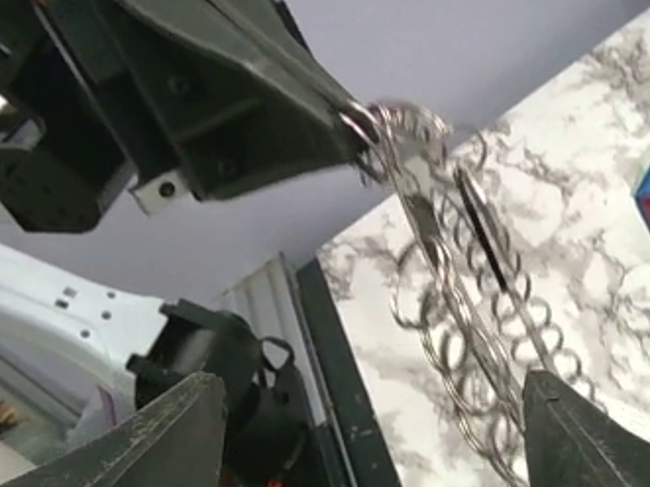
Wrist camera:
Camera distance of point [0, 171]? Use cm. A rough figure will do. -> around 39 cm
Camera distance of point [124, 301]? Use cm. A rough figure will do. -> around 55 cm
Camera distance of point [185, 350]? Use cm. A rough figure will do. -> around 53 cm
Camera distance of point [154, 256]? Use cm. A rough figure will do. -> around 83 cm
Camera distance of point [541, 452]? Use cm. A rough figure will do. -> around 12 cm
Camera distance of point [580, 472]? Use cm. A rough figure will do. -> around 9 cm
